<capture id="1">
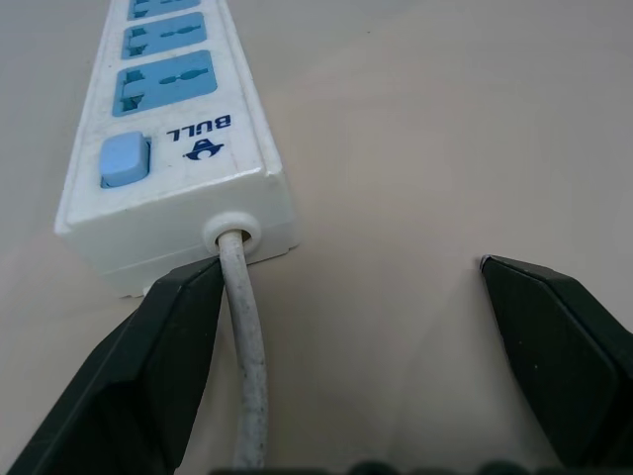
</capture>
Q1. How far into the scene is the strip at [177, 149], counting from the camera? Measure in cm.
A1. 10.0

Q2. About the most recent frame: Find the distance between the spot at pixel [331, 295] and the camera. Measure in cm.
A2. 11.1

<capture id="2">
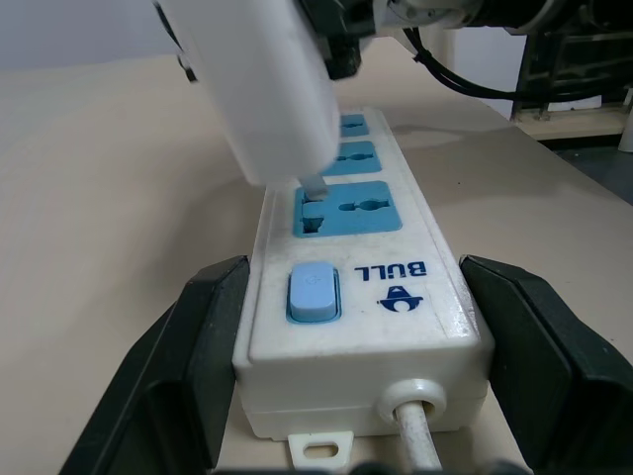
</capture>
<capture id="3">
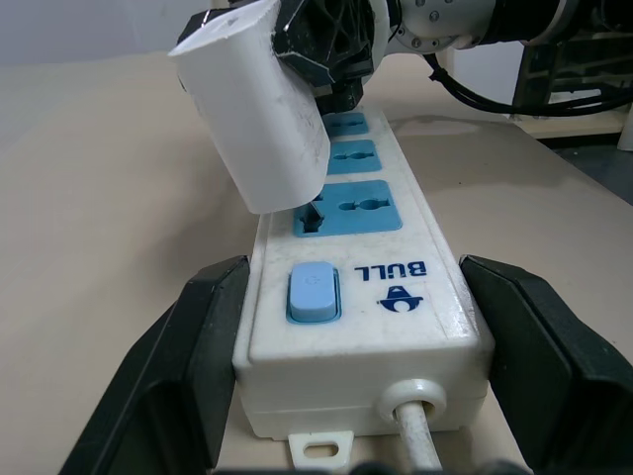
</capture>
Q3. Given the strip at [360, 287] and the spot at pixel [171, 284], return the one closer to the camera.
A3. strip at [360, 287]

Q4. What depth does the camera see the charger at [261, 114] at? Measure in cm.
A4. 8.4

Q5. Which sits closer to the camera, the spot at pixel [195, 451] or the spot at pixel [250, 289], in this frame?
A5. spot at pixel [195, 451]

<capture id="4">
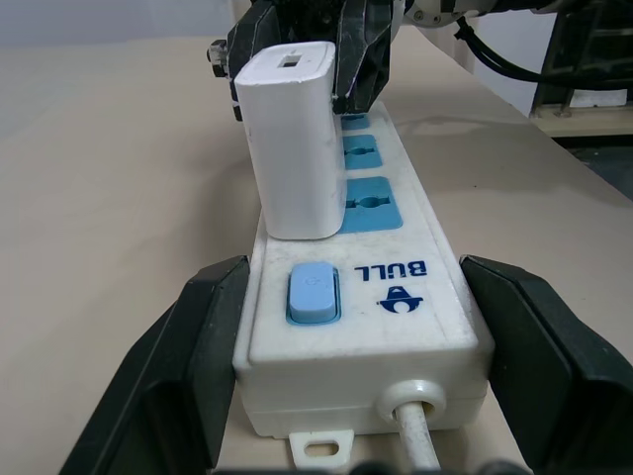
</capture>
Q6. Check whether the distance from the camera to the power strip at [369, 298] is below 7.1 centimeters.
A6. no

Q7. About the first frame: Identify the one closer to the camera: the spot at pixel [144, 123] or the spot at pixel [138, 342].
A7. spot at pixel [138, 342]

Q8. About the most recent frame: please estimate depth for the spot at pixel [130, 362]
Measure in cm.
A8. 6.4

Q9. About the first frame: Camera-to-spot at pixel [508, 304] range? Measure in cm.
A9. 8.7

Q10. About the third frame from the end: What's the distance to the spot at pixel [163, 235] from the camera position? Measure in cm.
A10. 18.6

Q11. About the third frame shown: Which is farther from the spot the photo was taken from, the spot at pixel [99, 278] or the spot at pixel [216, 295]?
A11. spot at pixel [99, 278]

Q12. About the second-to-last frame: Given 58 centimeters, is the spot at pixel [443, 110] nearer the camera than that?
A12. yes

